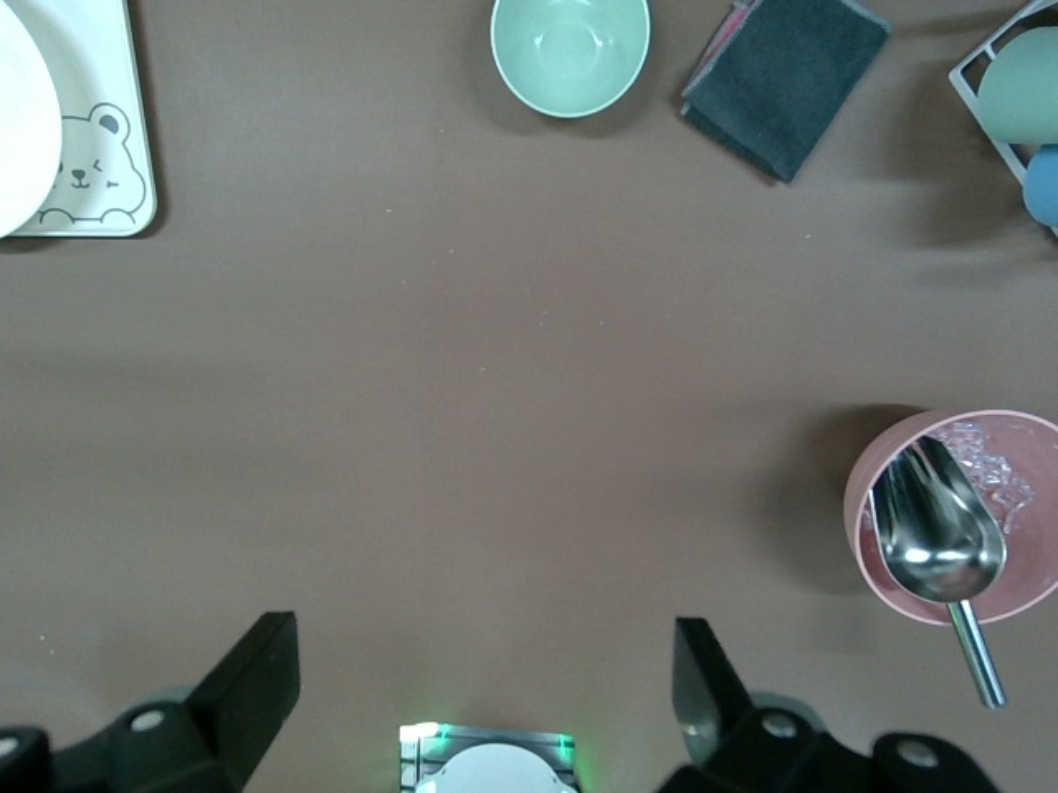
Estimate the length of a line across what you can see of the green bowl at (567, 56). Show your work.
Real span: about 11.9 cm
Edges: (495, 58), (643, 58)
Span in the image = 643 - 495 = 148 px
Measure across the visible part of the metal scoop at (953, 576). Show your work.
Real span: about 8.3 cm
Edges: (921, 598), (1004, 543)
Span in the image = sqrt((1004 - 921)^2 + (598 - 543)^2) = 100 px
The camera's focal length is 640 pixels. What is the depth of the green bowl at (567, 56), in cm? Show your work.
Distance = focal length * real span / span in the image = 640 * 11.9 / 148 = 51.5 cm
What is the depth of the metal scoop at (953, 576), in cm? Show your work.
Distance = focal length * real span / span in the image = 640 * 8.3 / 100 = 53.1 cm
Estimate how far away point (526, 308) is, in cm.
59.1
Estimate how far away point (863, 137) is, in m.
0.545
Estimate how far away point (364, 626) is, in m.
0.685
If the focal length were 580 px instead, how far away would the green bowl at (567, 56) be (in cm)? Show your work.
Distance = focal length * real span / span in the image = 580 * 11.9 / 148 = 46.6 cm
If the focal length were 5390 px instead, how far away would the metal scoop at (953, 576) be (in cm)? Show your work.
Distance = focal length * real span / span in the image = 5390 * 8.3 / 100 = 447.4 cm
